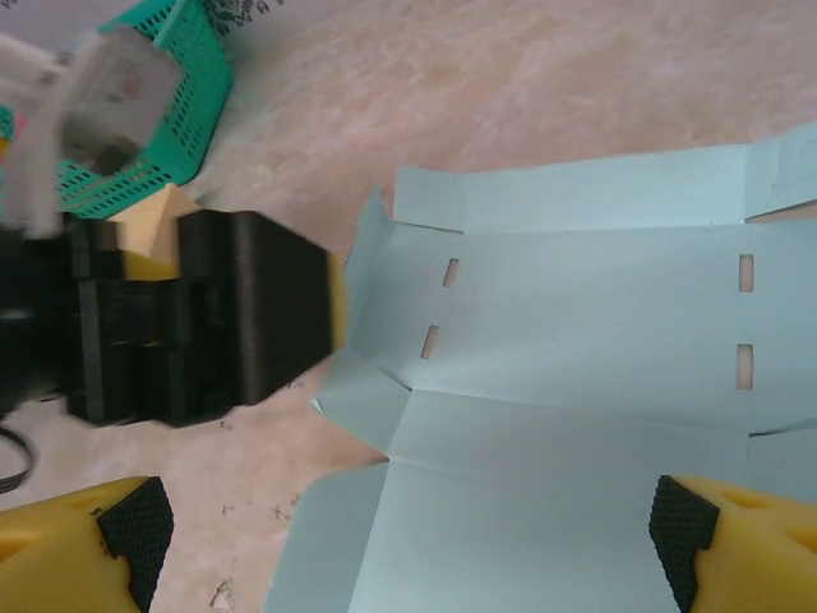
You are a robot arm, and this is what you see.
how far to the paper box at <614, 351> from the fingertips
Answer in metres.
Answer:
0.162 metres
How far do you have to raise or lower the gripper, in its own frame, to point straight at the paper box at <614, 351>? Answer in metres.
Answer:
down 0.042 metres
